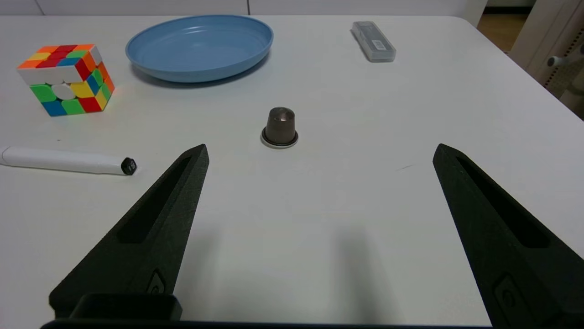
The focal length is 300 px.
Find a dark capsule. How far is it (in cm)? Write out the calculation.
Pixel: (279, 127)
Edges: (279, 107), (279, 147)
Size in the image = 147 - 107 = 40 px
Actual size: about 3.8 cm
Distance = focal length * actual size / size in the image = 300 * 3.8 / 40 = 28.5 cm
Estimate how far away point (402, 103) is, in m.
0.338
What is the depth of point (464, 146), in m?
0.283
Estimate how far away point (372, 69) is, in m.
0.399
